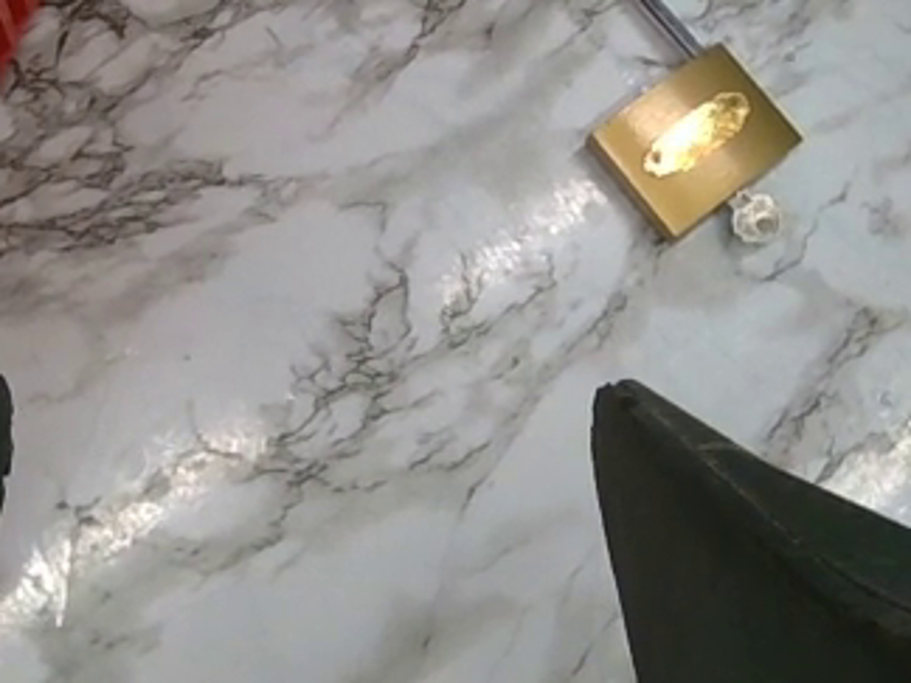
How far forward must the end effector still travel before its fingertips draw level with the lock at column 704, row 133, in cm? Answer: Approx. 22.2cm
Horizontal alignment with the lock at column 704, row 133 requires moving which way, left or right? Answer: Right
